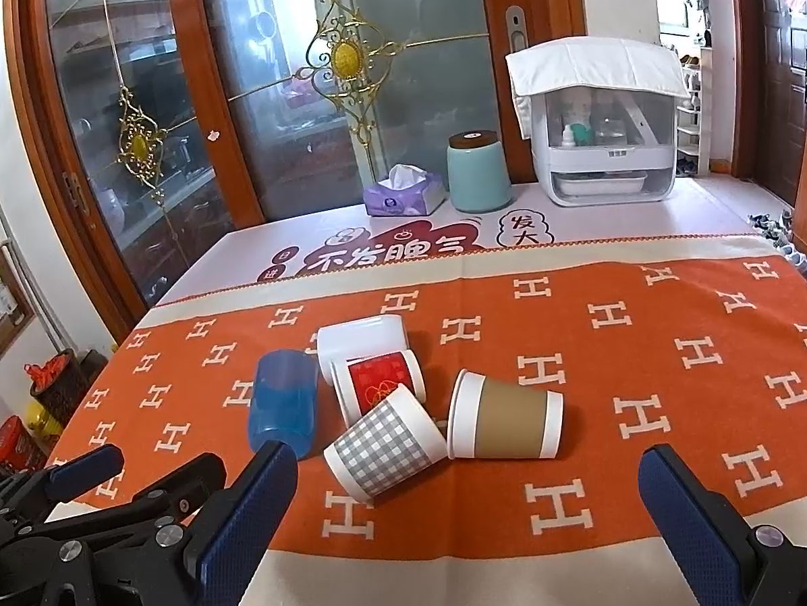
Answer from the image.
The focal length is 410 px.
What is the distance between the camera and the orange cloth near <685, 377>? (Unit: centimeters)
Around 37.9 cm
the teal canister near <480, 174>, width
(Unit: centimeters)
Around 11.1 cm
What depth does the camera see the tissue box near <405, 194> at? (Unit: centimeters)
Around 75.8 cm
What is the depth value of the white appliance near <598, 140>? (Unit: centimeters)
Around 63.9 cm
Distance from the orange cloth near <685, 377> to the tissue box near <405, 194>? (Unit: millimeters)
Around 596 mm
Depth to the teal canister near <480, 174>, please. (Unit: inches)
Around 27.7 in
